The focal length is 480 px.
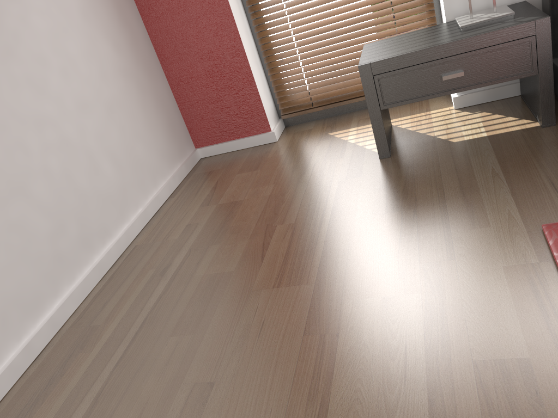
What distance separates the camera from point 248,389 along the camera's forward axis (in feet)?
3.93

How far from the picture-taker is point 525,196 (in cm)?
156

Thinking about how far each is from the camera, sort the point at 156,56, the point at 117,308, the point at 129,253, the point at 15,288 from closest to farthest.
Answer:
the point at 15,288
the point at 117,308
the point at 129,253
the point at 156,56

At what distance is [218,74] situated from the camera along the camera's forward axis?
267cm

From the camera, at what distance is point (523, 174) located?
5.49ft

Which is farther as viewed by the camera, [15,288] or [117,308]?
[117,308]

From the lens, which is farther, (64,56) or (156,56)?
(156,56)

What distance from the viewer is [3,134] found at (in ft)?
5.41

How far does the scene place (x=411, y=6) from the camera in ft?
8.04

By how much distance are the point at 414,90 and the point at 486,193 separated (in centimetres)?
56

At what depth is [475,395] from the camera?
995 millimetres

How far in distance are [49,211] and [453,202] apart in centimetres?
145

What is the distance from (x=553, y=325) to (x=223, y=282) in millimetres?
991

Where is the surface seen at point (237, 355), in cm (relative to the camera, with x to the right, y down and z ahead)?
(-11, 40, 132)

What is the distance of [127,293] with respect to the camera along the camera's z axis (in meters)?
1.79

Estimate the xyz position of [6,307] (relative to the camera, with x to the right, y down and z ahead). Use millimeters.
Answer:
(-876, 318, 1552)

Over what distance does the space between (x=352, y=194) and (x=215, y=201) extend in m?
0.70

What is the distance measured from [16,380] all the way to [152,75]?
1.68 metres

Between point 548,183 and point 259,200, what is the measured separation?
3.70 ft

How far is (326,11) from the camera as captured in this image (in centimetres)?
261

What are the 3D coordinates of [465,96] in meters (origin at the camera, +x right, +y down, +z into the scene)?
(0.90, -0.55, 2.34)

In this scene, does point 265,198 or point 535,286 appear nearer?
point 535,286

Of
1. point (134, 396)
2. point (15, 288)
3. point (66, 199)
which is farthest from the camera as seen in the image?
point (66, 199)
